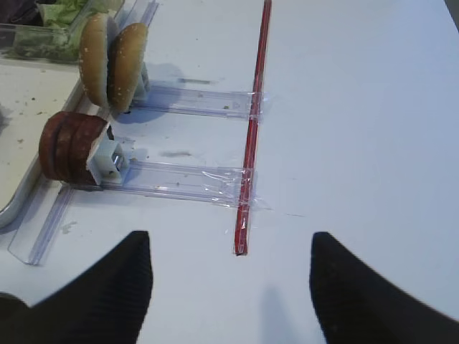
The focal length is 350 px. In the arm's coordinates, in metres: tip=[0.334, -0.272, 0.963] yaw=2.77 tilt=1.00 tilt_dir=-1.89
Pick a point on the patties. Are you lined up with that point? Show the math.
Patties: at (67, 147)
Where the gripper would land, going straight down: (246, 339)
Offset right in the image ~ -0.142 m
Offset up in the image ~ 0.135 m
Image right, in the arm's axes = (cos(yaw), sin(yaw)) = (cos(2.77), sin(2.77)) = (-0.932, 0.363)
Image up, in the arm's axes = (-sin(yaw), cos(yaw)) = (-0.363, -0.932)
Move = offset right * image right + offset up * image up = -0.142 * (-0.932, 0.363) + 0.135 * (-0.363, -0.932) = (0.083, -0.177) m
Target = tip + move = (0.334, -0.272) + (0.083, -0.177) = (0.417, -0.449) m
Distance to move = sqrt(0.083**2 + (-0.177)**2) = 0.195 m
Lined up (within 0.02 m)? 0.195 >= 0.02, so no
